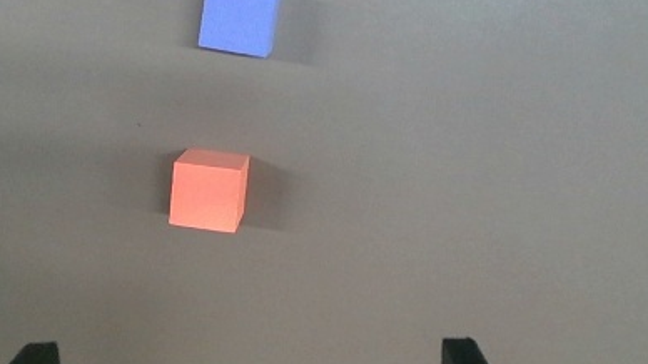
In photo terms, if a rope tied to the orange block @ [209, 191] is pulled rightwards, does the orange block @ [209, 191] move toward the centre or away from the centre? toward the centre
To slide the orange block @ [209, 191] toward the centre of the photo, which side of it should I push, left or right? left
